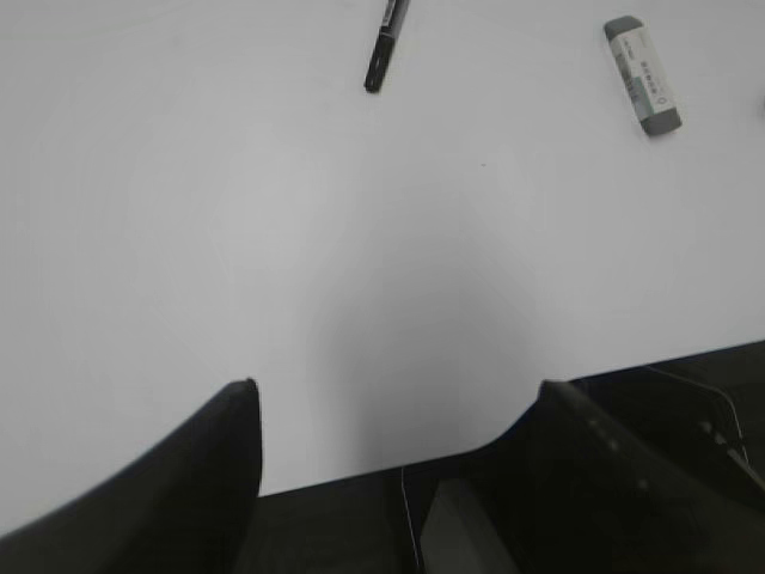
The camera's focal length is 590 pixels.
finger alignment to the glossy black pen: Left 1cm / up 6cm.
